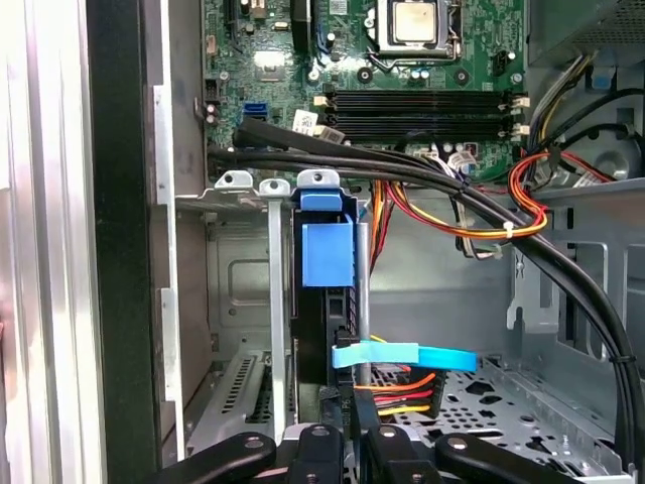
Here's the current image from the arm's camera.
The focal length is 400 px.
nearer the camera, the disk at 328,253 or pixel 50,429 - the disk at 328,253
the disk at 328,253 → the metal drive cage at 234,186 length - 0.05 m
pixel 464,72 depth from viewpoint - 0.31 m
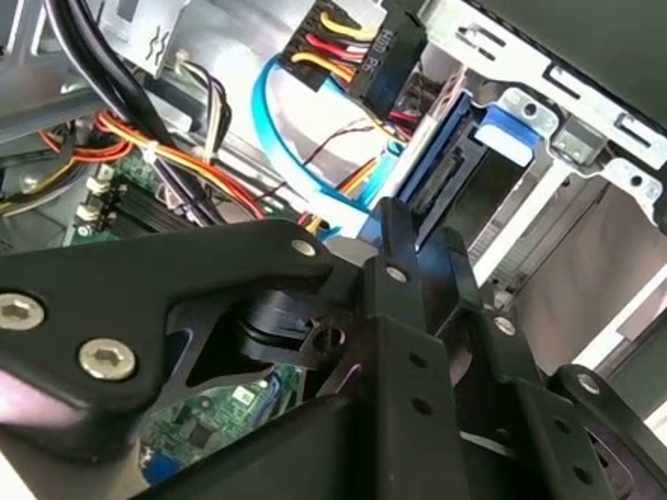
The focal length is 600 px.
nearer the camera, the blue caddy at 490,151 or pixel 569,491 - pixel 569,491
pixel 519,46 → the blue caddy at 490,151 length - 0.03 m
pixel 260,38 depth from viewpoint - 0.33 m
